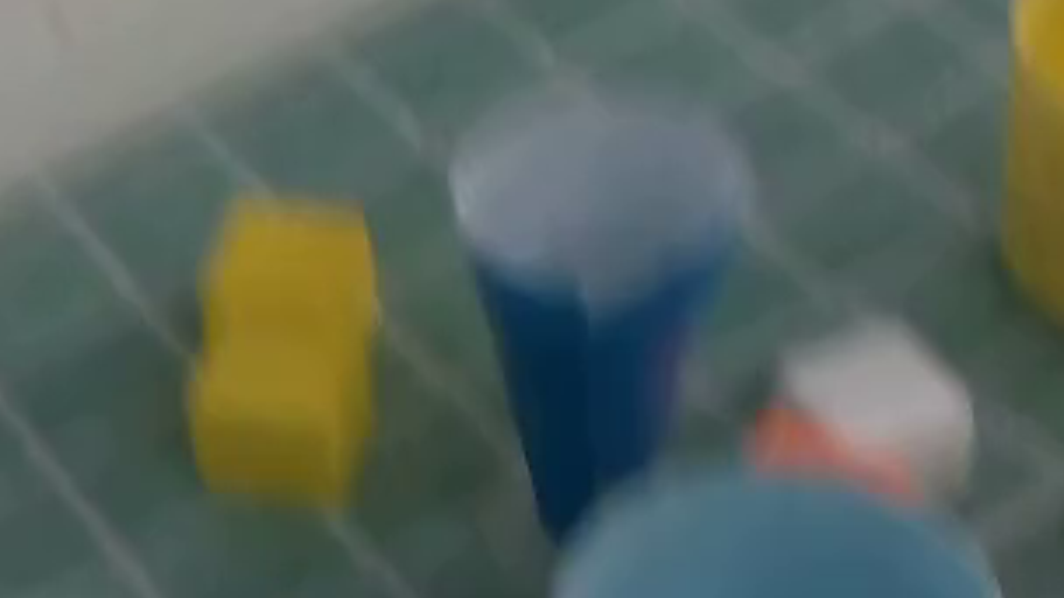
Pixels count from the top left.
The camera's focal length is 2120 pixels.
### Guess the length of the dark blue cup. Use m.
0.077 m

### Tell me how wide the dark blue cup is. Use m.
0.047 m

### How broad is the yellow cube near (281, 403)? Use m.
0.047 m

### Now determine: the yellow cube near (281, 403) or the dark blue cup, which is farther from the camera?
The yellow cube

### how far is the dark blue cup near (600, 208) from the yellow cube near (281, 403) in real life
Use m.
0.115 m

